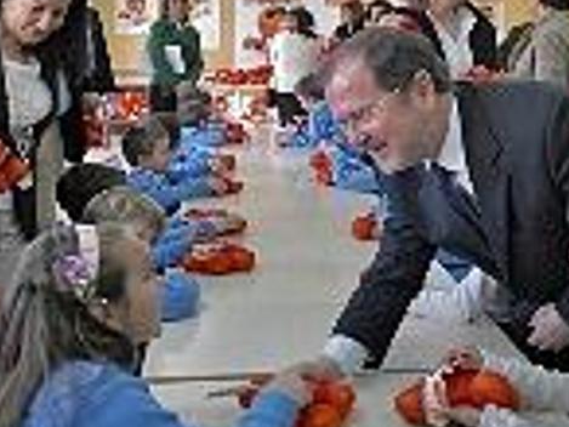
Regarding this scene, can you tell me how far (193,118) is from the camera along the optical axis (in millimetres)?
5463

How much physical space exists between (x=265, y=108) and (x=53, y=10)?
4.53m

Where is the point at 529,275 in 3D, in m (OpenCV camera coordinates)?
(0.42, 0.11, 1.90)

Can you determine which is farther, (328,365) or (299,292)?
(299,292)

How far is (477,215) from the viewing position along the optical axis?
6.19 feet

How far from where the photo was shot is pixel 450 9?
3.51 metres

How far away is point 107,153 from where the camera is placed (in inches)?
182

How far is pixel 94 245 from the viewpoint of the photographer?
4.80 ft

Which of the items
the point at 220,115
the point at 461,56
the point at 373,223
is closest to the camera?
the point at 373,223

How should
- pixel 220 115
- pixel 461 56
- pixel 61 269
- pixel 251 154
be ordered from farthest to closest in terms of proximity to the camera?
pixel 220 115 > pixel 251 154 > pixel 461 56 > pixel 61 269

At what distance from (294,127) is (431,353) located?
3584mm

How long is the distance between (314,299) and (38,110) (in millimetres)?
820

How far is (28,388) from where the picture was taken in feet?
4.41

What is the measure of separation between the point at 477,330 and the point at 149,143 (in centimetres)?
180

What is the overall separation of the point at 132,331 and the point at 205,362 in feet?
1.37

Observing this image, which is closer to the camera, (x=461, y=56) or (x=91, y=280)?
(x=91, y=280)

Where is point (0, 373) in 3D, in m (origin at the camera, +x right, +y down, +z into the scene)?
(-0.35, 0.20, 1.41)

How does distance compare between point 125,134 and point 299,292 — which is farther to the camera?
point 125,134

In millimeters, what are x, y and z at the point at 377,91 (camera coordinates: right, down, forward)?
(147, -192, 1756)

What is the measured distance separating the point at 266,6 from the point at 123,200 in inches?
423

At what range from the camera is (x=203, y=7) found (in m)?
12.8

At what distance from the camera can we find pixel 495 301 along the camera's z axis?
2.09 m

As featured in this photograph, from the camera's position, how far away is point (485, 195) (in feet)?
6.05
